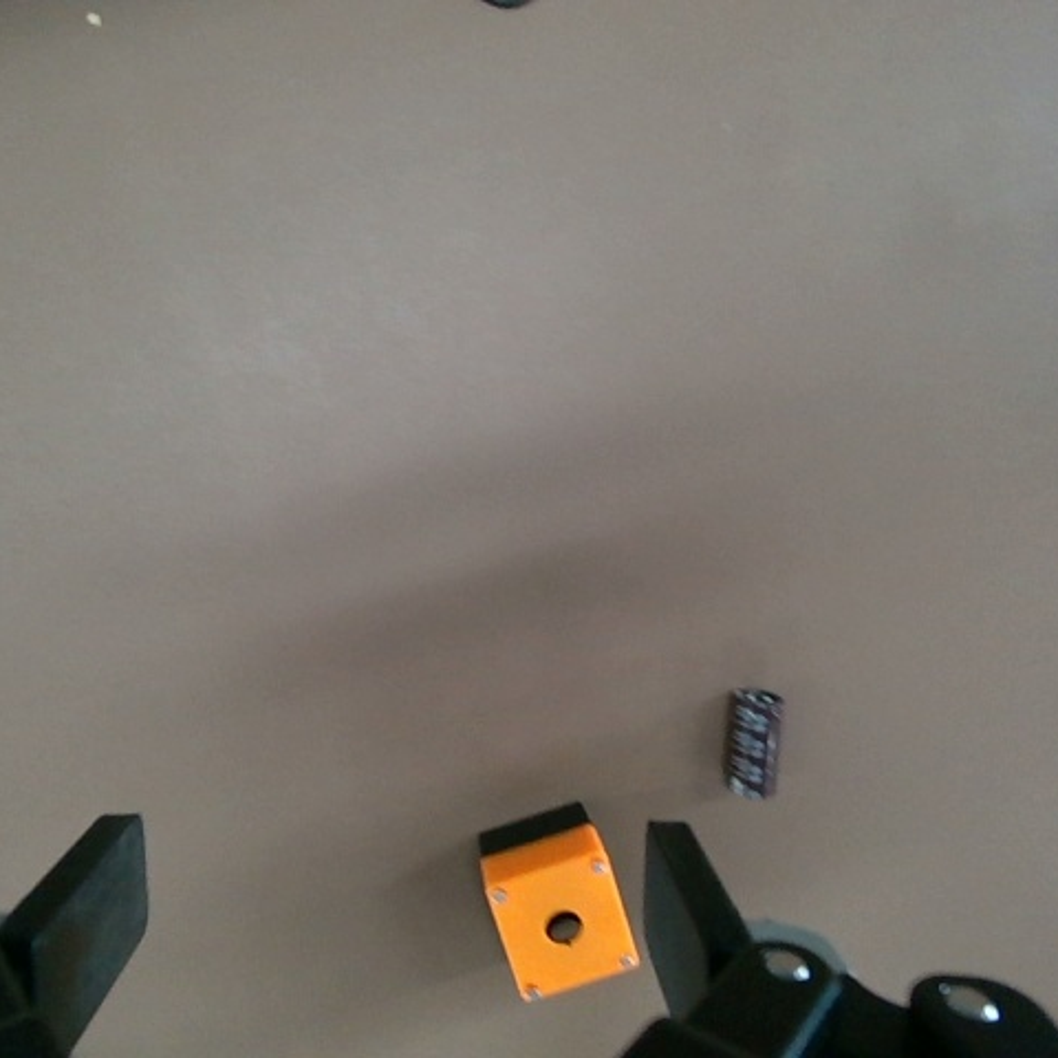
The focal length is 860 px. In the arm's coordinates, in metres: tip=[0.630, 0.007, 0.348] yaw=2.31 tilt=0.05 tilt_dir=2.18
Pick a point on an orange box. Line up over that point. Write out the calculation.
Orange box: pixel (549, 880)
Where the gripper would land: (407, 560)
Error right in the image ≈ 0.078 m
Error up in the image ≈ -0.180 m
Image right, in the arm's axes = (cos(yaw), sin(yaw)) = (cos(2.31), sin(2.31)) = (-0.674, 0.739)
Image up, in the arm's axes = (-sin(yaw), cos(yaw)) = (-0.739, -0.674)
Move = error right * image right + error up * image up = 0.078 * (-0.674, 0.739) + (-0.180) * (-0.739, -0.674) = (0.080, 0.179) m
Goal = tip + move = (0.630, 0.007) + (0.080, 0.179) = (0.710, 0.186) m
Length of the move = sqrt(0.080^2 + 0.179^2) = 0.196 m
Lined up before moving (within 0.02 m)? 0.196 >= 0.02, so no
